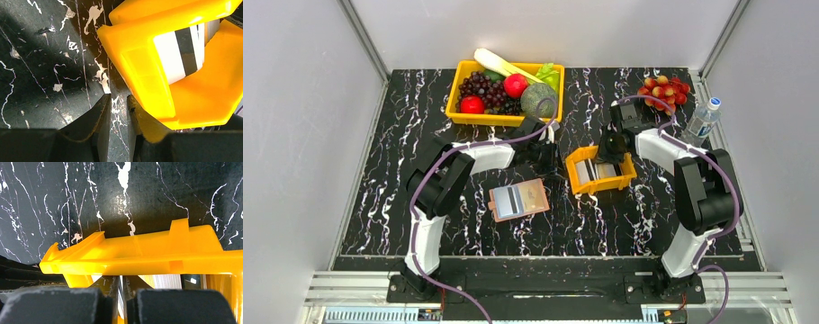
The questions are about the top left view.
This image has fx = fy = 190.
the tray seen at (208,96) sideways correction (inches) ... right: 3.2
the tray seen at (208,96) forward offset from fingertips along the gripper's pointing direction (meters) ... 0.015
